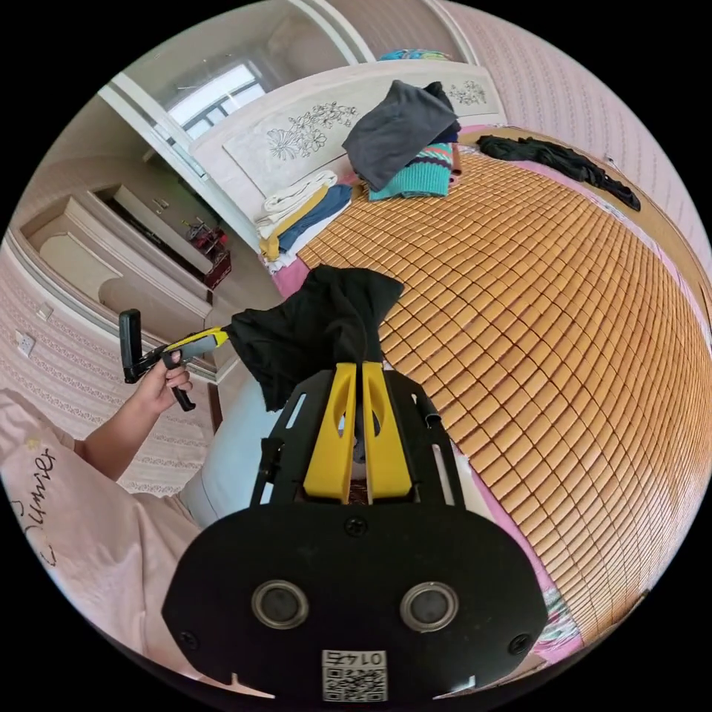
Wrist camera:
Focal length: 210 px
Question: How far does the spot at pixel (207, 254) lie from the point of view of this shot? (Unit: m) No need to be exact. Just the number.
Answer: 2.19

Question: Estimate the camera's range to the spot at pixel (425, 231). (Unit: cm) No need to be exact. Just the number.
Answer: 40

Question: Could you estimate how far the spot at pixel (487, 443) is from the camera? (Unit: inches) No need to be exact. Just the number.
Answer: 9

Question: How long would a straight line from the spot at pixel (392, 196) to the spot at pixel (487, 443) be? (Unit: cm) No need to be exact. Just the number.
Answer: 66

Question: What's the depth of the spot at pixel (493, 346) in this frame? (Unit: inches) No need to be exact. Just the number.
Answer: 11

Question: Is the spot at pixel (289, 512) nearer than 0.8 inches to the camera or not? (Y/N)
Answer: N.

